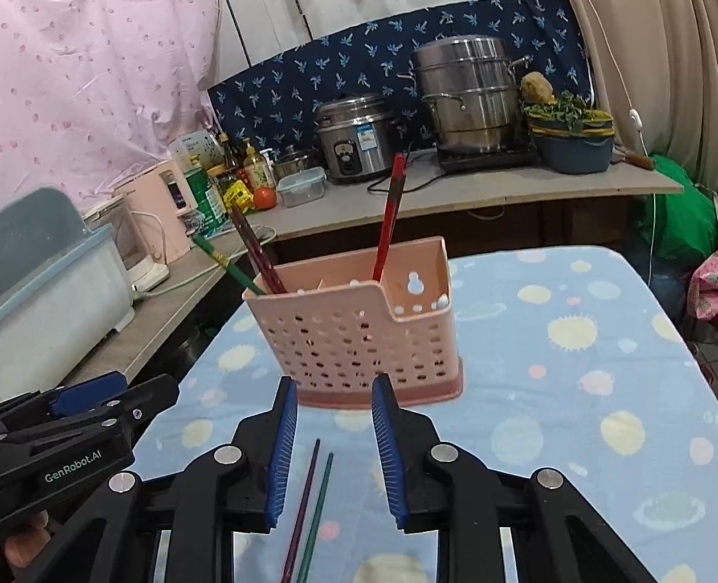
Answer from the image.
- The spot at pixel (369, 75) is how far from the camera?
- I'd estimate 1.089 m.
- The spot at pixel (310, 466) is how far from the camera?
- I'd estimate 0.304 m.
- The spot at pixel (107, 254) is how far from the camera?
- I'd estimate 0.493 m.
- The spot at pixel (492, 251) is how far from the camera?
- I'd estimate 0.862 m.
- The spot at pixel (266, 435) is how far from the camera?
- I'd estimate 0.087 m.
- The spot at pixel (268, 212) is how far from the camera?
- I'd estimate 1.038 m.
